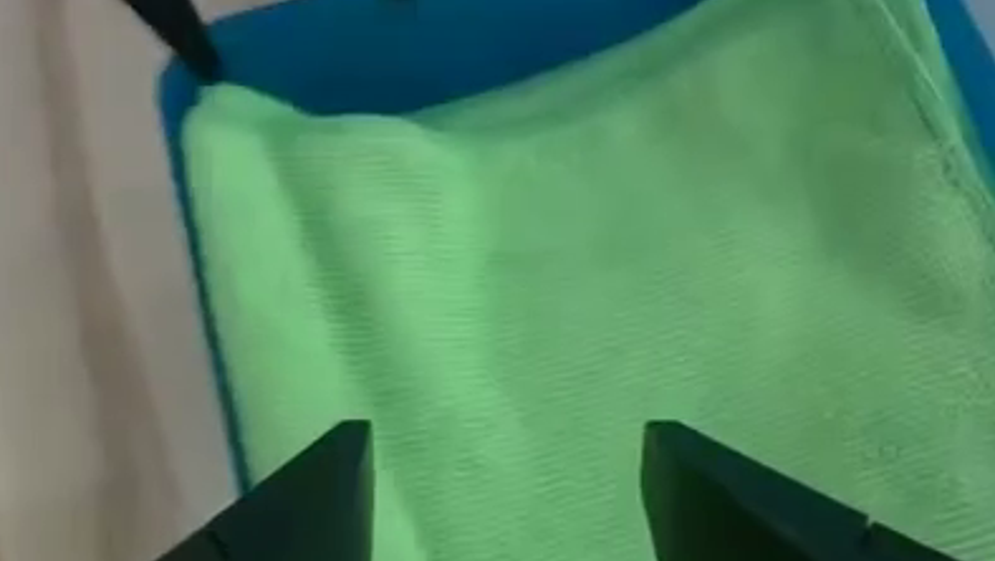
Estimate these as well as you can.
Looking at this photo's reflection in a mirror, which side of the picture is the green towel at 688,233 on, left or right? Answer in JSON.
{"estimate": "left"}
To push the green towel at 688,233 aside, should the gripper travel along the left or right part of the frame? Answer in JSON.
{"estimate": "right"}
